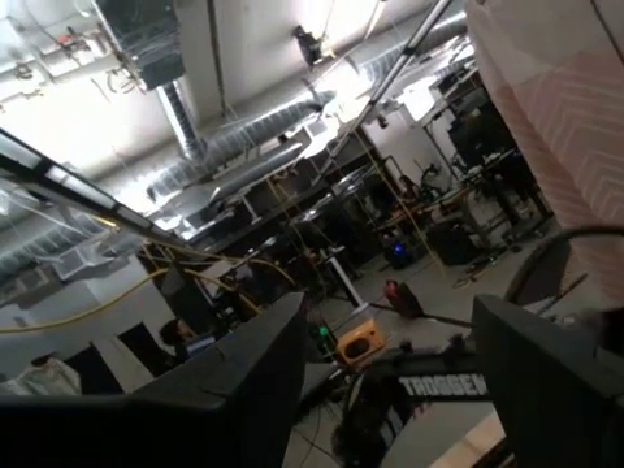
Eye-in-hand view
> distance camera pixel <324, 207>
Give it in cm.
601 cm
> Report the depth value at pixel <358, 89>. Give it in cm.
511 cm
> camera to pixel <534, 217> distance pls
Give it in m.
4.68 m
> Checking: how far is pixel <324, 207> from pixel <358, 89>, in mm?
1696 mm
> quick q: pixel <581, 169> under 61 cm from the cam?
no
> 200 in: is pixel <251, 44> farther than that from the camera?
no
